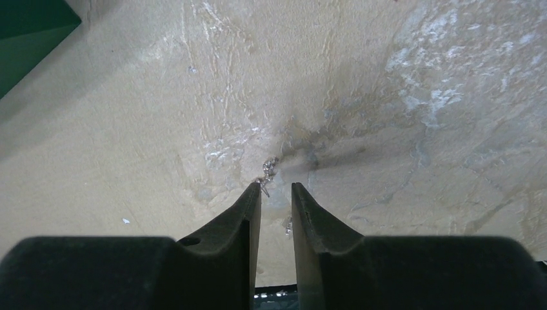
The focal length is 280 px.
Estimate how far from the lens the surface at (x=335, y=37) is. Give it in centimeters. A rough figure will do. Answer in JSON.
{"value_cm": 12}

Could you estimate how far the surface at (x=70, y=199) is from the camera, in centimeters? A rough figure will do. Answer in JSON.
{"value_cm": 22}

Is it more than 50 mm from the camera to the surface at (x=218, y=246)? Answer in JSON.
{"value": true}

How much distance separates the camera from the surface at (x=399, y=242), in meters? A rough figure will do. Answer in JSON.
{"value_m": 0.03}

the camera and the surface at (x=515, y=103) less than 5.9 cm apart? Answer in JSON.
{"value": false}

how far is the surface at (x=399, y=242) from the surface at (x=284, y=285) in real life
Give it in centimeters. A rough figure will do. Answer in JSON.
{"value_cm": 22}

